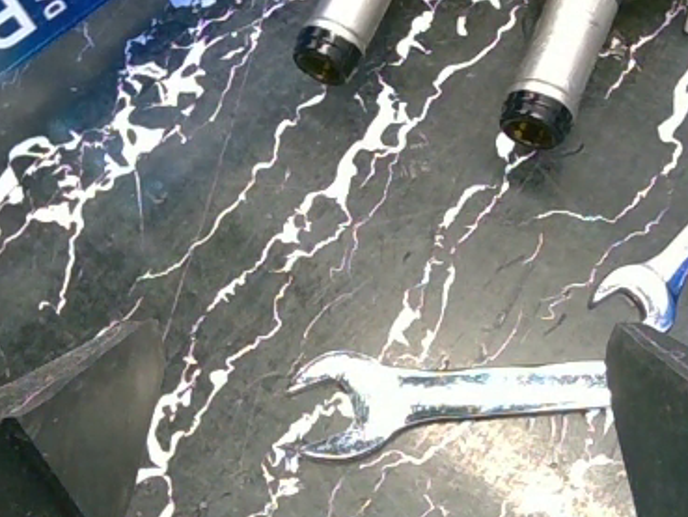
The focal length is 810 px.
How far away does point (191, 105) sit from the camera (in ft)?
1.281

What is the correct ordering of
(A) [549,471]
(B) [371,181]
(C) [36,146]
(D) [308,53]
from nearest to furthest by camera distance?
1. (A) [549,471]
2. (D) [308,53]
3. (B) [371,181]
4. (C) [36,146]

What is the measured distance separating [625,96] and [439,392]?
162 millimetres

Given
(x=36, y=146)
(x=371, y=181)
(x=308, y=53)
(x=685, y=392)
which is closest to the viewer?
(x=685, y=392)

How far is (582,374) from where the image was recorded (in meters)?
0.318

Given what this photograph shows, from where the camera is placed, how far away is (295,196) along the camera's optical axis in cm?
36.6

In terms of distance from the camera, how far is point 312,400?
13.10 inches

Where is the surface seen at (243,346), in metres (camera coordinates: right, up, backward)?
(-0.042, -0.037, -0.345)

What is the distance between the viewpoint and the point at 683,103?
1.175 ft

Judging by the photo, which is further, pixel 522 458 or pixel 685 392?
pixel 522 458

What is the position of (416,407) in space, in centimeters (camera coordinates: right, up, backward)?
(2.9, -5.9, -32.2)

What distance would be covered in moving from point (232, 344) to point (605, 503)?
162mm

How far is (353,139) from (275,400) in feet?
0.405

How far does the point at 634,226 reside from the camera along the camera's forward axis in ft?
1.116

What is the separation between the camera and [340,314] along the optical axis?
34.4 cm

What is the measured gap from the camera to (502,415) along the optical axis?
31.8 centimetres

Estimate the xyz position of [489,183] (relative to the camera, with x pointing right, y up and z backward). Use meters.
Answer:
(0.065, 0.033, -0.356)

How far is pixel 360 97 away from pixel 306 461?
16.7cm

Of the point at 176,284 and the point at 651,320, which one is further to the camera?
the point at 176,284

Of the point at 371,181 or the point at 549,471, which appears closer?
the point at 549,471

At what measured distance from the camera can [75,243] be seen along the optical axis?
37.2 centimetres

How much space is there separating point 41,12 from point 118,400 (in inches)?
9.96

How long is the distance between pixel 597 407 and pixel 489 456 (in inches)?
1.83
